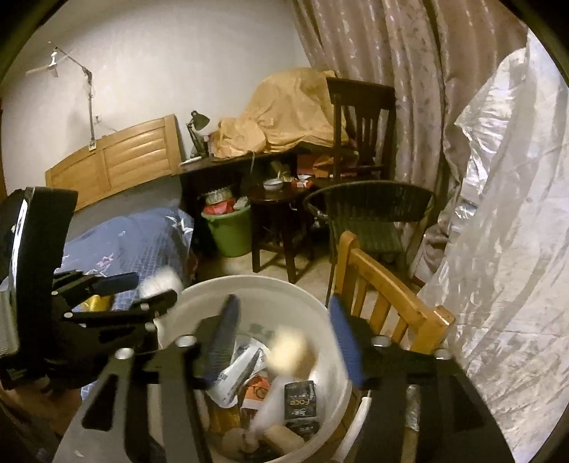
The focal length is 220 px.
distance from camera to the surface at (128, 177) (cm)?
approx. 146.9 centimetres
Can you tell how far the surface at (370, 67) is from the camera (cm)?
approx. 94.6 centimetres
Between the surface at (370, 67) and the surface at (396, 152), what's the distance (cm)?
approx. 61.7 centimetres
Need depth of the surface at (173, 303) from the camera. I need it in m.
approx. 0.174 metres
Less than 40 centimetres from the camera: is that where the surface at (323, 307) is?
yes
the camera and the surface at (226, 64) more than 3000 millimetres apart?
no
